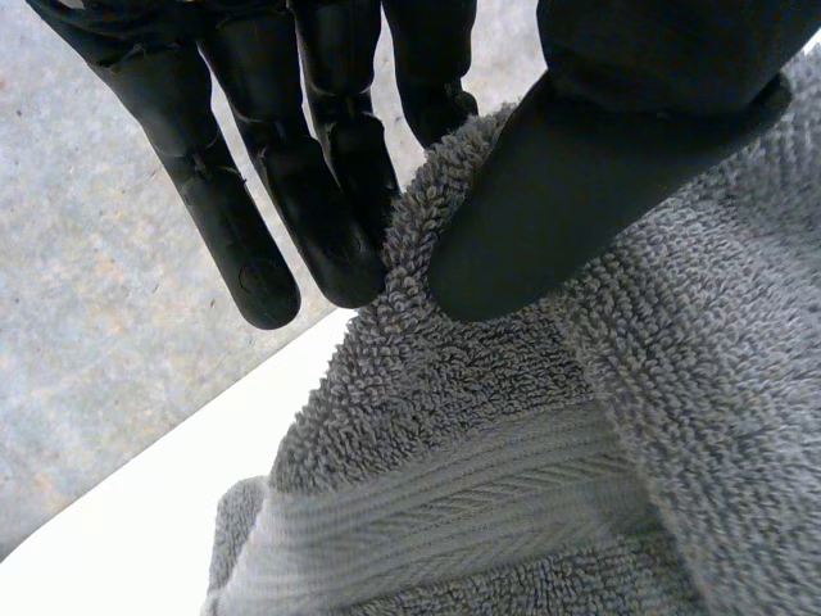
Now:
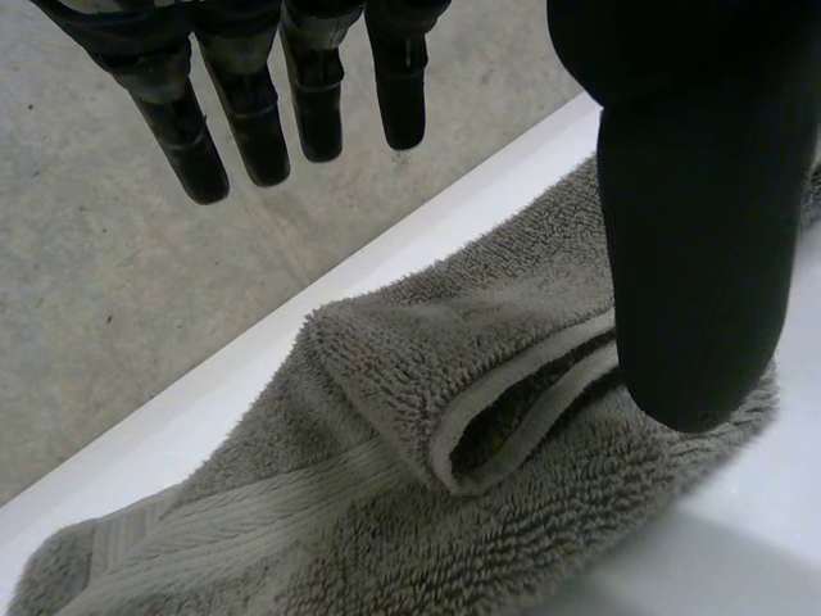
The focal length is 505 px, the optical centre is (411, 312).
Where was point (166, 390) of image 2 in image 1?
[259, 368]
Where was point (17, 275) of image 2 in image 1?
[137, 263]
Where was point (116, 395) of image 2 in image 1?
[216, 371]
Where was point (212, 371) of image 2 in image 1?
[304, 352]
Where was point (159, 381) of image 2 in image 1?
[253, 359]
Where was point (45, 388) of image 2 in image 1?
[159, 363]
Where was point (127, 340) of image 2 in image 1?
[226, 322]
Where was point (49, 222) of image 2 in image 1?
[163, 217]
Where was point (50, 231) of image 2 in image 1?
[164, 225]
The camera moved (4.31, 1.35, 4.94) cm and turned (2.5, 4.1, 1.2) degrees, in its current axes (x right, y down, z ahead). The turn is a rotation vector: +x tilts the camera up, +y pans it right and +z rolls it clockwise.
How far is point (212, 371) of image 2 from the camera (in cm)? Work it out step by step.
Same point in image 1: (304, 352)
Lens distortion: small
Corrected for the turn = (304, 352) rotated by (-2.5, -4.1, -1.2) degrees = (266, 378)
Shift in x = 266 - 212 = 54 px
Pixels from centre = 266 - 411 = -145 px
Depth = (focal length * move right - pixels from centre * move ahead) / shift = (505 * 4.31 - (-145) * 4.94) / 54 = (2176.55 - (-716.3)) / 54 = 2892.85 / 54 = 53.6 cm
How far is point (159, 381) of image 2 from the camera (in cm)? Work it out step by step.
Same point in image 1: (253, 359)
Lens distortion: small
Corrected for the turn = (253, 359) rotated by (-2.5, -4.1, -1.2) degrees = (213, 387)
Shift in x = 213 - 159 = 54 px
Pixels from centre = 213 - 411 = -198 px
Depth = (focal length * move right - pixels from centre * move ahead) / shift = (505 * 4.31 - (-198) * 4.94) / 54 = (2176.55 - (-978.12)) / 54 = 3154.67 / 54 = 58.4 cm
